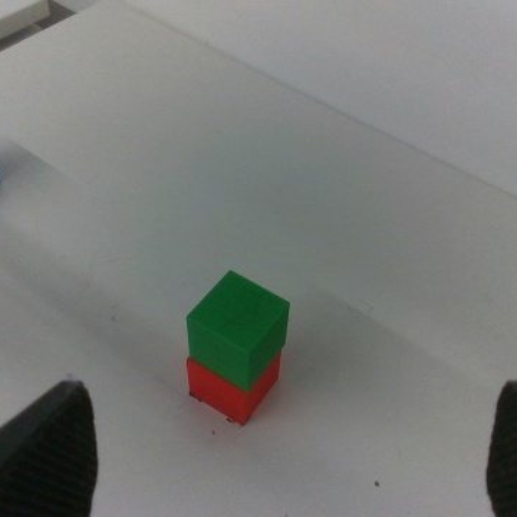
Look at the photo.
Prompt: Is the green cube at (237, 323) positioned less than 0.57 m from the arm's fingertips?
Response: yes

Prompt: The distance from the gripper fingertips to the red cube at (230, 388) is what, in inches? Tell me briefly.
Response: The red cube at (230, 388) lies roughly 13 in from the fingertips.

